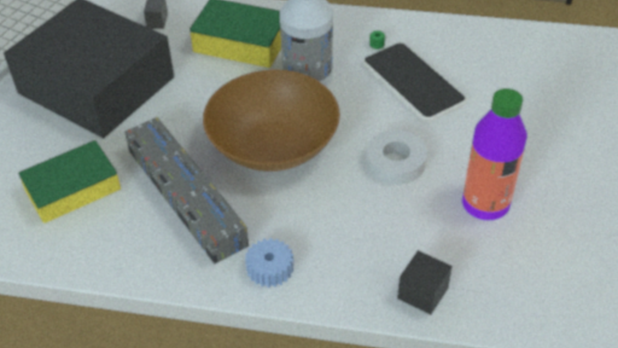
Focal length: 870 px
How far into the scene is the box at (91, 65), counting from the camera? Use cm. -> 106
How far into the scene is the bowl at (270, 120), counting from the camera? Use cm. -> 108
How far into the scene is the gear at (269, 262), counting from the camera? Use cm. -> 91
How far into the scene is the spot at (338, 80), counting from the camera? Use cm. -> 114
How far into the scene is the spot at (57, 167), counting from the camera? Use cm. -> 100
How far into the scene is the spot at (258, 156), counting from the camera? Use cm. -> 104
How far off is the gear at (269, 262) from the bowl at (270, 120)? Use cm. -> 23
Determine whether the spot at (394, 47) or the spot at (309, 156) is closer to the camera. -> spot at (309, 156)
